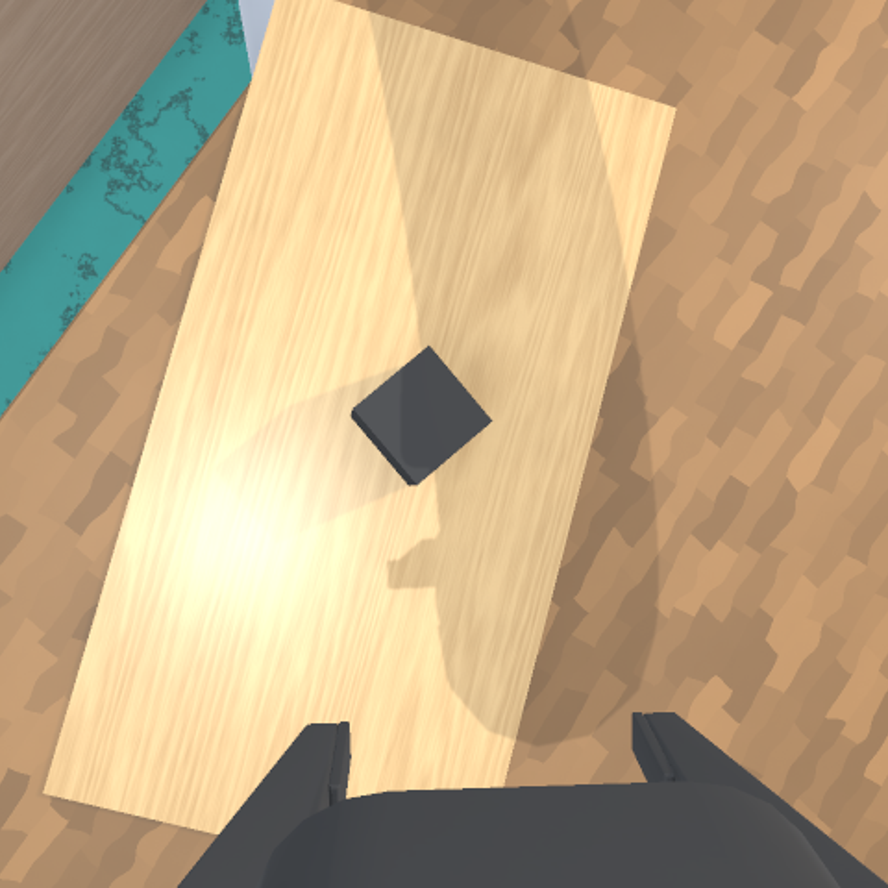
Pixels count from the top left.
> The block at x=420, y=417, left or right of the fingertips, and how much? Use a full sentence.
In the left-right direction, the block at x=420, y=417 is displaced from the claw by 0.8 centimeters to the left.
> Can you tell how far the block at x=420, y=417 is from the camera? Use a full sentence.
The z-distance from the camera to the block at x=420, y=417 is 44.7 centimeters.
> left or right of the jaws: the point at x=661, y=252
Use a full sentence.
With respect to the fingers, the point at x=661, y=252 is located on the right.
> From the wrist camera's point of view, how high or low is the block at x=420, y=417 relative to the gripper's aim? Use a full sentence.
On the wrist cam picture, the block at x=420, y=417 is away from where the fingers aim, vertically, by 0.7 centimeters up.
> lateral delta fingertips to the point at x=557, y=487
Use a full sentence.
Measured sideways from the fingers, the position of the point at x=557, y=487 is 6.4 centimeters to the right.
